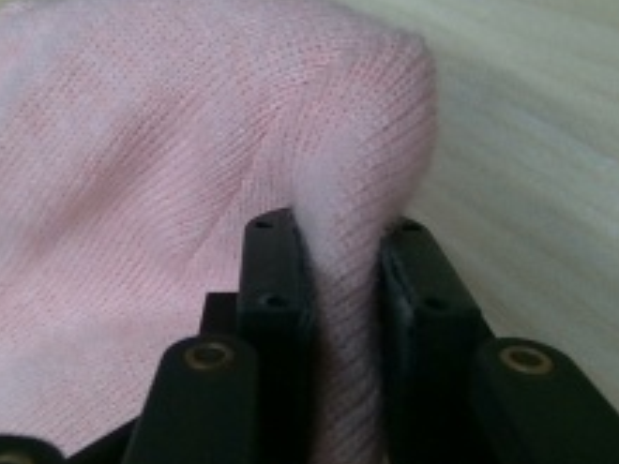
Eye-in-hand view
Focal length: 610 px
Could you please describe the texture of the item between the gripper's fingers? It has a fine knitted texture with small, closely spaced stitches.
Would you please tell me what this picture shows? A black two-fingered gripper is pinching a fold of pink knitted fabric on a pale, wood-like surface.
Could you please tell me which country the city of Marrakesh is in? Morocco
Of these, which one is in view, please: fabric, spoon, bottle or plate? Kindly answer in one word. Fabric
Say how far pixel (403, 341) is from the point at (68, 243). (in mm) 80 millimetres.
How far back from the lens is the point at (68, 243), in mm? 124 millimetres.
Pick the nearer of pixel (302, 262) and pixel (139, 462). Pixel (139, 462).
